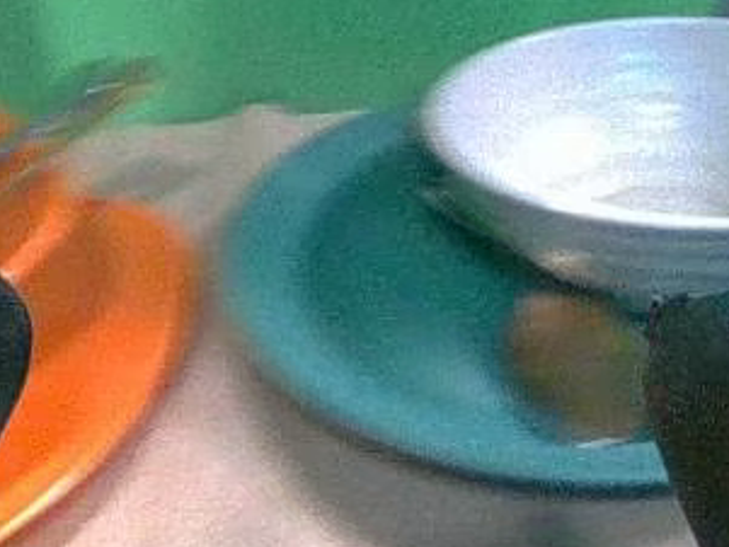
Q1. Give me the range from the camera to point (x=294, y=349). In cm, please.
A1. I'd say 30 cm.

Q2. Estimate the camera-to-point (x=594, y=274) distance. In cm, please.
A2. Around 29 cm.

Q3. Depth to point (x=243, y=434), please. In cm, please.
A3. Around 31 cm.

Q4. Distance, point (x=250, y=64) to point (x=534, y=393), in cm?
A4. It comes to 24 cm.

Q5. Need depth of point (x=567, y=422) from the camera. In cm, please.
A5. Looks like 29 cm.

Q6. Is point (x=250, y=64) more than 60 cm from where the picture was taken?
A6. no

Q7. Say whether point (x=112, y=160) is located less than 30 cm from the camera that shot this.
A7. no

